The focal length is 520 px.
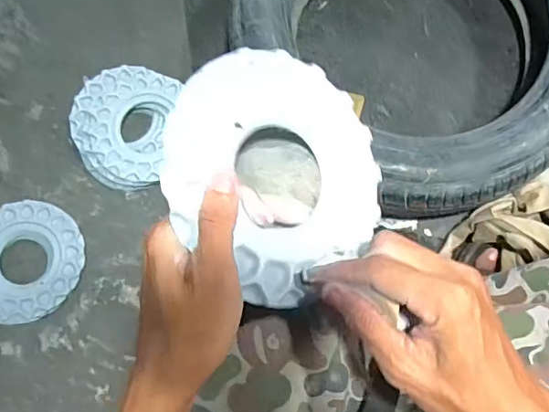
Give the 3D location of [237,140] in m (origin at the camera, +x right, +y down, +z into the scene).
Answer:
(-0.023, -0.042, 0.337)

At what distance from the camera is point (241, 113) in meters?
0.341

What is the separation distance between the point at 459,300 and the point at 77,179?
0.677 meters

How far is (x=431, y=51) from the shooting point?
826mm

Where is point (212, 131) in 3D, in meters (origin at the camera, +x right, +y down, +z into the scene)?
(-0.038, -0.046, 0.324)

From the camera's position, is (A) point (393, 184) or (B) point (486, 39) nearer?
(A) point (393, 184)

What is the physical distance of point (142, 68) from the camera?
0.841m

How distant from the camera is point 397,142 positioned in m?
0.635

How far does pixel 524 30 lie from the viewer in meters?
0.787

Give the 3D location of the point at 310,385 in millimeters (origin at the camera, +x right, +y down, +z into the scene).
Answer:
(25, 123, 360)

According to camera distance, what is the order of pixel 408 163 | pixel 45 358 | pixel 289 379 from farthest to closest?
pixel 45 358
pixel 408 163
pixel 289 379

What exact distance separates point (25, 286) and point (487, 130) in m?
0.671

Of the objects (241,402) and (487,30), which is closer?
(241,402)

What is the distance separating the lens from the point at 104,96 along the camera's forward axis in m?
0.819

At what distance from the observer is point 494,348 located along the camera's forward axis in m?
0.286

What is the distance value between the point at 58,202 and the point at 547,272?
686mm

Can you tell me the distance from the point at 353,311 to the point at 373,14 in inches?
26.11

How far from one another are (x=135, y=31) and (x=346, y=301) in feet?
2.277

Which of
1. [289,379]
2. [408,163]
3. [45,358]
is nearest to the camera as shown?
[289,379]

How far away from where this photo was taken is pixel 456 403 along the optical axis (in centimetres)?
28.6

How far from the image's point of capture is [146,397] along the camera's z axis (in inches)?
11.46

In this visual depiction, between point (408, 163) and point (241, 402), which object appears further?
point (408, 163)

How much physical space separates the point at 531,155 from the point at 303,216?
15.64 inches
